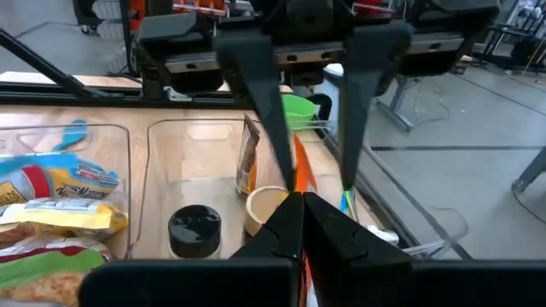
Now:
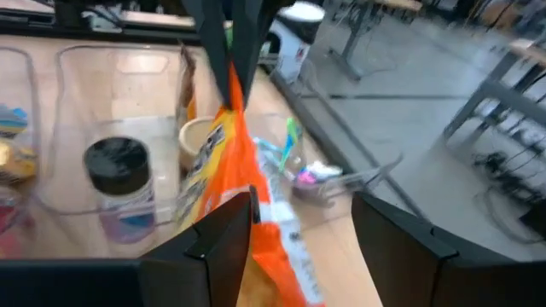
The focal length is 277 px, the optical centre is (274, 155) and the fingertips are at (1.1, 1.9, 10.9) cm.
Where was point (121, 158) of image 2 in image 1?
[198, 225]
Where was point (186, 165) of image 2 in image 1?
[251, 231]
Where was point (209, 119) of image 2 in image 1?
[273, 188]
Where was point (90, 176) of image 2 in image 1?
[170, 241]
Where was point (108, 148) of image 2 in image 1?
[188, 216]
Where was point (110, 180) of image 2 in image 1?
[186, 245]
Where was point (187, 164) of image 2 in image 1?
[252, 231]
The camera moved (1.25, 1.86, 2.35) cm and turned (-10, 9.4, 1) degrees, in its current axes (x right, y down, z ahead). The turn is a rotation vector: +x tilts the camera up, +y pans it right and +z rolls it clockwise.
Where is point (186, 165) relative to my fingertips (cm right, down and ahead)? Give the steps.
Match in image 1: (251, 231)
Lens distortion: small
With the camera's turn undone = (251, 231) rotated by (10, -9.4, -1) degrees = (207, 183)
Shift in x = 207 − 186 = 21 px
Pixels from centre = 207 − 274 = -67 px
Depth = (focal length × move right − pixels from centre × move ahead) ÷ shift = (277 × 1.25 − (-67) × 2.35) ÷ 21 = (346.25 − (-157.45)) ÷ 21 = 503.7 ÷ 21 = 24.0 cm
Right of the camera = (x − centre x) × depth ÷ focal length = (186 − 274) × 24.0 ÷ 277 = -7.6 cm
Down from the camera = (y − centre y) × depth ÷ focal length = (165 − 155) × 24.0 ÷ 277 = 0.9 cm
Offset = (right, down, depth) − fingertips = (-7.6, 0.9, 24.0) − (1.1, 1.9, 10.9) = (-8.7, -1.0, 13.1) cm
Would closing now pinch that exact spot? no
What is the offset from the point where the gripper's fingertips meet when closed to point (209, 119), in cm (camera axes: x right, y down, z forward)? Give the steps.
Match in image 1: (273, 188)
Lens distortion: small
With the camera's turn undone = (273, 188) rotated by (10, -9.4, -1) degrees = (227, 140)
Shift in y = 140 − 119 = 21 px
Pixels from centre = 140 − 155 = -15 px
Depth = (focal length × move down − pixels from centre × move ahead) ÷ shift = (277 × 1.86 − (-15) × 2.35) ÷ 21 = (515.22 − (-35.25)) ÷ 21 = 550.47 ÷ 21 = 26.2 cm
Right of the camera = (x − centre x) × depth ÷ focal length = (209 − 274) × 26.2 ÷ 277 = -6.1 cm
Down from the camera = (y − centre y) × depth ÷ focal length = (119 − 155) × 26.2 ÷ 277 = -3.4 cm
Offset = (right, down, depth) − fingertips = (-6.1, -3.4, 26.2) − (1.1, 1.9, 10.9) = (-7.2, -5.3, 15.3) cm
Would closing now pinch that exact spot? no
